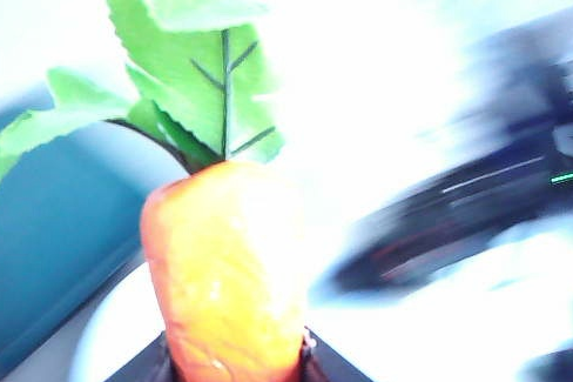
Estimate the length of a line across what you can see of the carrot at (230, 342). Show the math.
True span: about 3.0 cm
Edges: (169, 349), (304, 334)
Apparent span = sqrt((304 - 169)^2 + (349 - 334)^2) = 136 px
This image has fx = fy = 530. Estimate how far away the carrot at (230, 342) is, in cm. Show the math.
Depth = focal length * true span / apparent span = 530 * 3.0 / 136 = 11.7 cm
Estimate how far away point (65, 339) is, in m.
0.346
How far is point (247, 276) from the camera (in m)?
0.108
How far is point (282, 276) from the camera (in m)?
0.111
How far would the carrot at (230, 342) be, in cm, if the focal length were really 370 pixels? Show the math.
Depth = focal length * true span / apparent span = 370 * 3.0 / 136 = 8.2 cm
